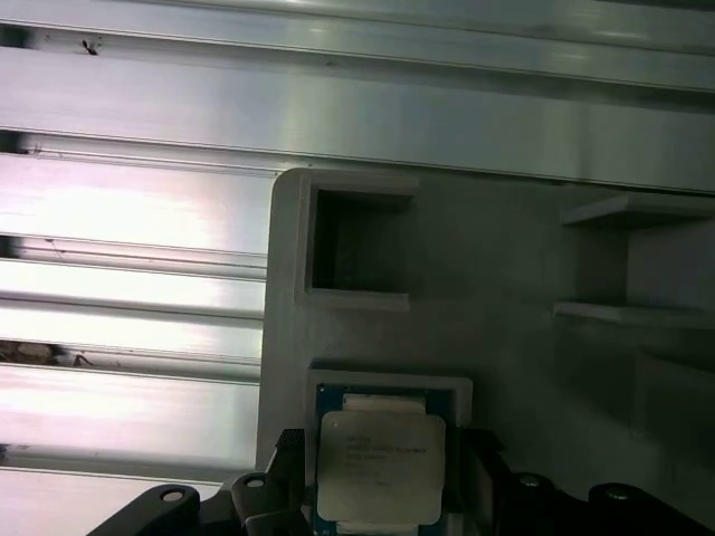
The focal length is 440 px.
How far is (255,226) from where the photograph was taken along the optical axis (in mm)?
167

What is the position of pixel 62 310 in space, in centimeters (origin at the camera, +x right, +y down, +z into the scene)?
(-11.2, 1.4, 16.7)

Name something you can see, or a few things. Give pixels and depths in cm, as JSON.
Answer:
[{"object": "cpu", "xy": [379, 452], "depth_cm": 14.7}]

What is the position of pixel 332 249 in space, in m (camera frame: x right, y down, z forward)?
(-0.008, -0.009, 0.154)

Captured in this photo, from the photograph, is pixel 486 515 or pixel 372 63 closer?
pixel 486 515

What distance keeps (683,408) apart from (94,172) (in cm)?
22.4

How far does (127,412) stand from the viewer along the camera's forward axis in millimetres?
167

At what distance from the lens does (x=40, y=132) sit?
0.165m

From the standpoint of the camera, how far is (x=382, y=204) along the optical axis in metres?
0.148

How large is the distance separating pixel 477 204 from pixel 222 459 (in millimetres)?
136

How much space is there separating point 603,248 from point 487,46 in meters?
0.088

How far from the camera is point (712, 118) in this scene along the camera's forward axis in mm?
169

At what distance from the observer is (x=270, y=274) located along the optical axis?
16.2 cm

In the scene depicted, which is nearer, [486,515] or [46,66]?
[486,515]

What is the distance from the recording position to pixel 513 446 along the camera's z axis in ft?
0.540

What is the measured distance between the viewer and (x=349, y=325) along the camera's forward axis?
0.161m

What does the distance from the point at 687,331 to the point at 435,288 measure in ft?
0.322
